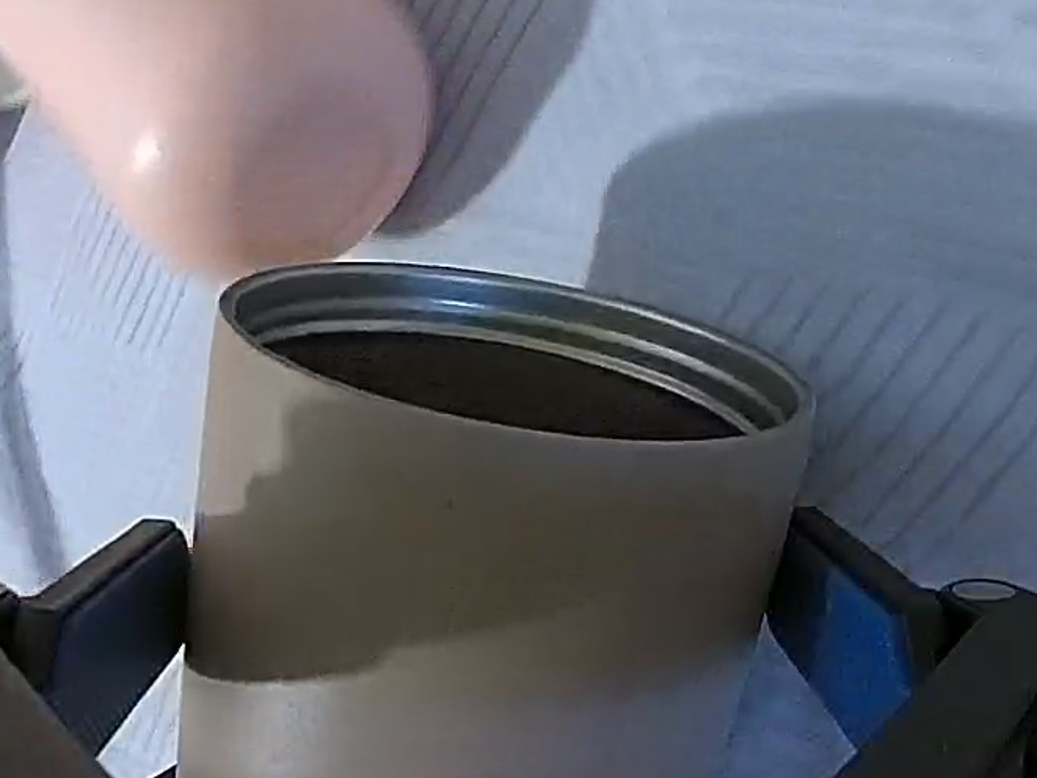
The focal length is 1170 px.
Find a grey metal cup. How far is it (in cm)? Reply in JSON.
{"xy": [487, 513], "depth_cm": 10.7}
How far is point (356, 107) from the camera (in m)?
0.191
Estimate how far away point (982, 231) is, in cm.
15.3
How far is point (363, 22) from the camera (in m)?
0.189
